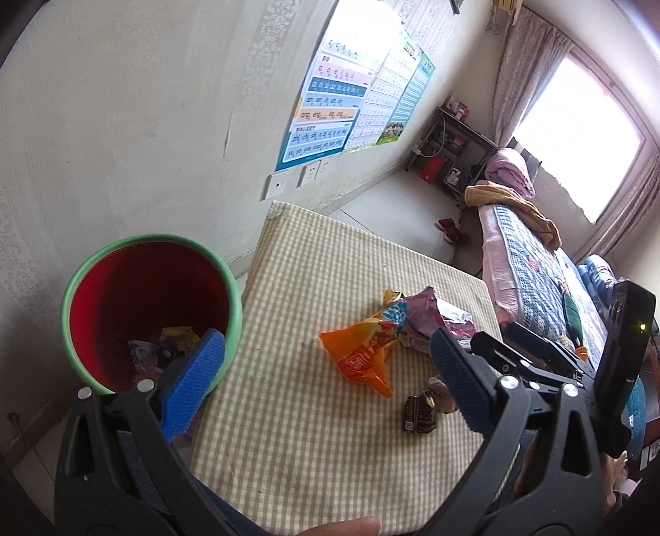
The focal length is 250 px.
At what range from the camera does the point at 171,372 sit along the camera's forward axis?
0.237 feet

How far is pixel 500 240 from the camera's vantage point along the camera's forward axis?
0.869 meters

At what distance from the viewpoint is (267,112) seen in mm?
490

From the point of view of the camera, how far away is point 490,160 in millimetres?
1817

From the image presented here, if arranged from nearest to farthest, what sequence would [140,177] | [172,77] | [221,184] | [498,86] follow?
[172,77], [140,177], [221,184], [498,86]

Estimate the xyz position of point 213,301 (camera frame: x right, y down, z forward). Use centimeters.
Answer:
(-17.4, 6.5, 35.2)

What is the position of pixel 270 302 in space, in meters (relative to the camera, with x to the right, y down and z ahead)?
(-0.080, 0.061, 0.342)

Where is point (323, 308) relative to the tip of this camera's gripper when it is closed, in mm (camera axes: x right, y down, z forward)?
(-7, 39, 237)

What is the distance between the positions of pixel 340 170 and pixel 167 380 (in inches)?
44.23

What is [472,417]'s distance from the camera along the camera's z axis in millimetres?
65

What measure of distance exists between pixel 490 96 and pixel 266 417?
293.8 cm

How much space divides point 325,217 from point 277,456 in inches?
16.95

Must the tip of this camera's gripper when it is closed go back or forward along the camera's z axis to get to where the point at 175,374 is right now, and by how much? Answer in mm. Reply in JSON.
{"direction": "back", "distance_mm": 59}

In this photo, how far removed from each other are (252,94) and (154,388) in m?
0.521

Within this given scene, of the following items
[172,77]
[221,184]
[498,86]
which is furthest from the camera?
[498,86]

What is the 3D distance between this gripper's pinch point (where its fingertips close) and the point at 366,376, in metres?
0.199

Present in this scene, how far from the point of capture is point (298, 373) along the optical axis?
287mm

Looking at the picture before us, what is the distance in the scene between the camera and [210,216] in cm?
56.8

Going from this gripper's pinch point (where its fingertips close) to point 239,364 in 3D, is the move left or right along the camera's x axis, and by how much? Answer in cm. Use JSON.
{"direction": "left", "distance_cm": 10.4}

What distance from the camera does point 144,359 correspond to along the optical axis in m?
0.341

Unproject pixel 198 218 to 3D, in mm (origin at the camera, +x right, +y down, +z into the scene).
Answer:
(-304, -93, 535)

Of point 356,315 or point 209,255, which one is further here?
point 356,315

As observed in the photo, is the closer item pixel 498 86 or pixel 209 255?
pixel 209 255

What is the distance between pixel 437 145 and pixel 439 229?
3.429 feet

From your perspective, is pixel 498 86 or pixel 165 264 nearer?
pixel 165 264

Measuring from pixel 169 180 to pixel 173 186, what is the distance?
0.018m

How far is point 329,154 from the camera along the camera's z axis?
0.895 m
